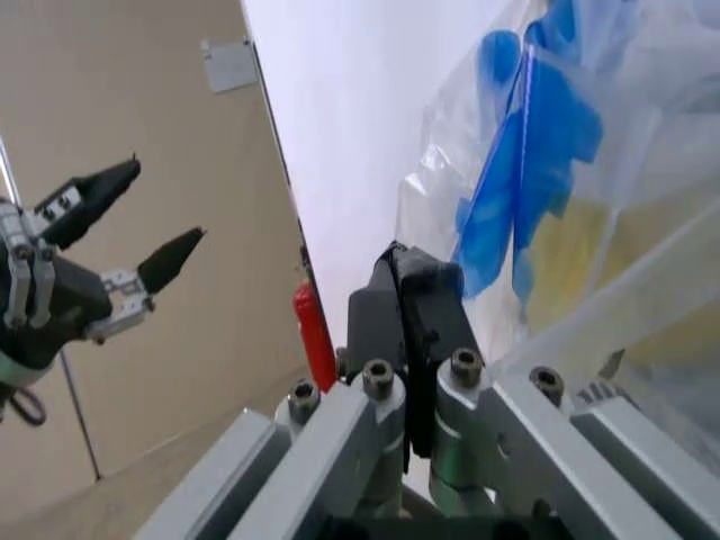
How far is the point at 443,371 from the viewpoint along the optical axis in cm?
9.1

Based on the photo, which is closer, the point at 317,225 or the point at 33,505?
the point at 317,225

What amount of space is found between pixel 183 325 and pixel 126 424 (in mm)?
487

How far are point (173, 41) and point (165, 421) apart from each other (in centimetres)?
162.0

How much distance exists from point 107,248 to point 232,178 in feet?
2.36

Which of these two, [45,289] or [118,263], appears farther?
[118,263]

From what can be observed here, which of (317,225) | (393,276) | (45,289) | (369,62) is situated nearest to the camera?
(393,276)

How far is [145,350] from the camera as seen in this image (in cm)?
199.6

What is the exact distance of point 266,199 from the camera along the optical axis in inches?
88.37

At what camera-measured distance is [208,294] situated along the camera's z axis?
2.12m

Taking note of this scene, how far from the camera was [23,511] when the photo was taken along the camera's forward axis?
5.901ft

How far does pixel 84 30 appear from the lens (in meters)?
1.91

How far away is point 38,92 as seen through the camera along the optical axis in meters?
1.83

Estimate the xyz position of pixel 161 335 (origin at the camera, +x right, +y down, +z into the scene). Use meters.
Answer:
(-1.090, 0.265, 2.027)

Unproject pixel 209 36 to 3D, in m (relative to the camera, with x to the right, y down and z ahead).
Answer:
(-0.862, -1.046, 2.129)

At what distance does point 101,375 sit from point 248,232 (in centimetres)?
96.4

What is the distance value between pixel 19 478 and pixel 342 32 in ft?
7.54

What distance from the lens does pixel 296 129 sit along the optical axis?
851mm

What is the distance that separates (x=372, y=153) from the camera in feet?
2.01

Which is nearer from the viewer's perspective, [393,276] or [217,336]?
[393,276]

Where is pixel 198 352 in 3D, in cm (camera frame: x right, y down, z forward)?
(-90.7, 34.6, 209.1)

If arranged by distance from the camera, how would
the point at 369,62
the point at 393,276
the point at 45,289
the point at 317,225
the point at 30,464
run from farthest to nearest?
1. the point at 30,464
2. the point at 317,225
3. the point at 369,62
4. the point at 45,289
5. the point at 393,276

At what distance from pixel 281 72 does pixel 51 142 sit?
1.73m
